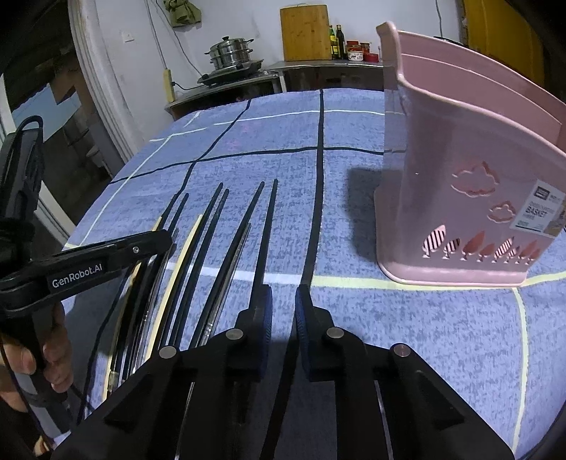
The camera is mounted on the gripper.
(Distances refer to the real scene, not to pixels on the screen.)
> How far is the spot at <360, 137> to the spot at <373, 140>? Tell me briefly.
approx 17 mm
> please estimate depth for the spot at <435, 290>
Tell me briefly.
I'd estimate 109 mm.
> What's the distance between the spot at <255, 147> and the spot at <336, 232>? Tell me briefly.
It's about 172 mm.
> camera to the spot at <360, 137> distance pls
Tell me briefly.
The depth is 238 mm.
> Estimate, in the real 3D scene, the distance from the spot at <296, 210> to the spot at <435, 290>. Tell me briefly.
It comes to 121 mm.
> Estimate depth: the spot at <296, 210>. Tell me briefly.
About 175 mm from the camera.
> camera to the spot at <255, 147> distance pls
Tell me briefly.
It's 262 mm away.
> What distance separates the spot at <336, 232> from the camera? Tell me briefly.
Around 153 mm.
